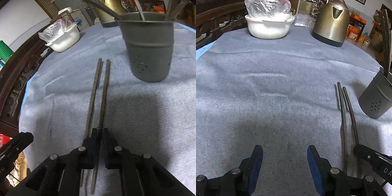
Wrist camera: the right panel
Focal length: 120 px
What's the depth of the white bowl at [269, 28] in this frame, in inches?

roughly 14.0 inches

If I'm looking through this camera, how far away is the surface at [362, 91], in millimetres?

roughly 307 millimetres

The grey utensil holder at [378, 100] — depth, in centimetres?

roughly 21.4 centimetres

